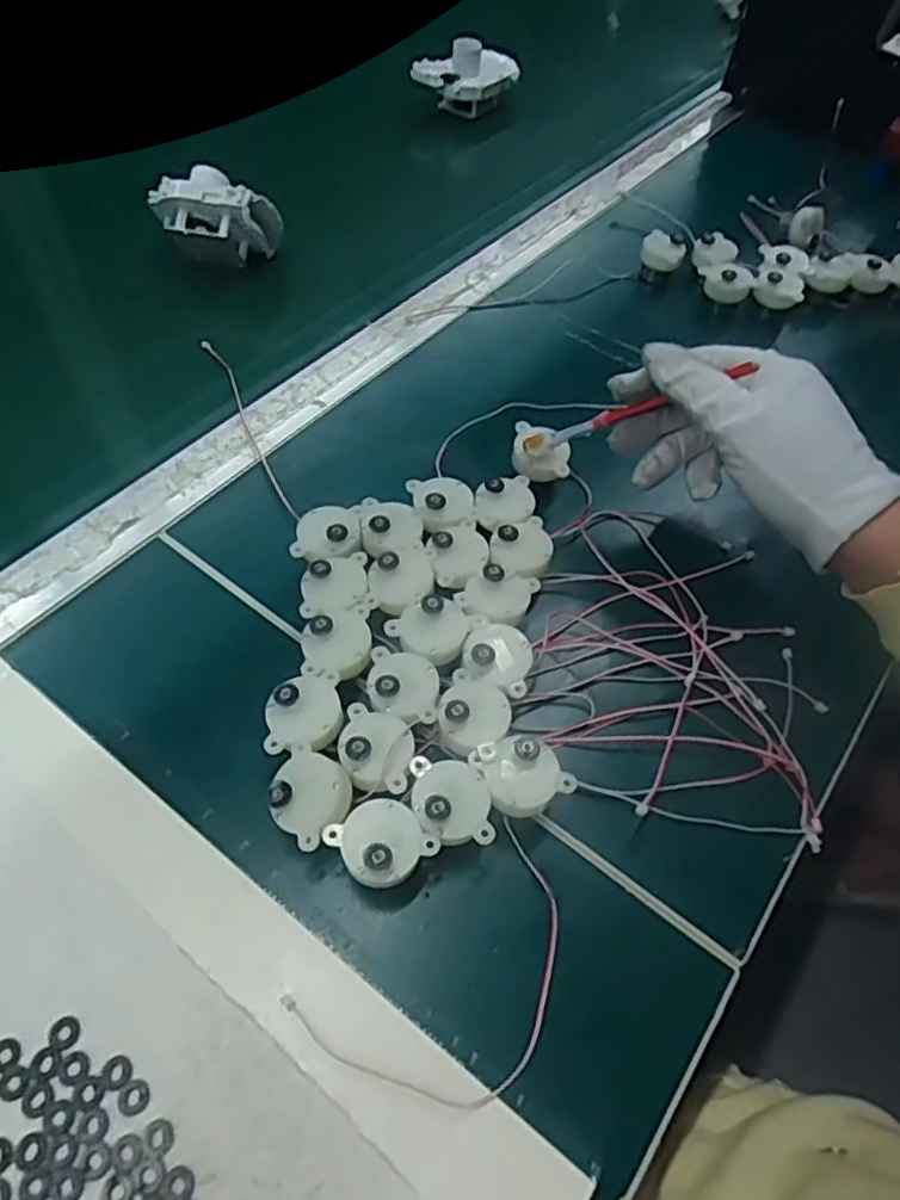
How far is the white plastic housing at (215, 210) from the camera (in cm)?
53.7
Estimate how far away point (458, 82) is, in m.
0.68
